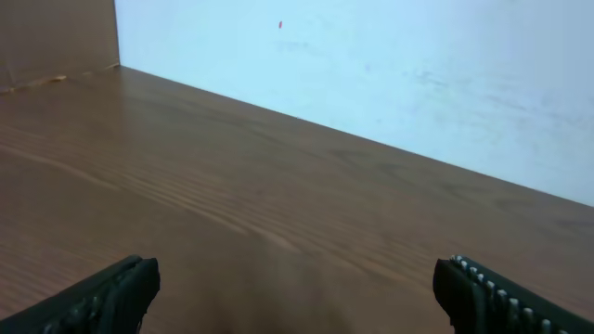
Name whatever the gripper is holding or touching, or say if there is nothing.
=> Nothing; the gripper is empty.
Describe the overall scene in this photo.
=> A brown wood-grain surface fills most of the view, with a pale bluish-white wall or panel behind it and a brown panel at the upper left. Two dark gripper fingers reach in from the lower corners. No loose objects are lying on the surface.
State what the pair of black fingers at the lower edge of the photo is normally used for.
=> They are used for gripping and picking up objects.
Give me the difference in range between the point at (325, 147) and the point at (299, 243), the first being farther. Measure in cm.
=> 20.8 centimeters
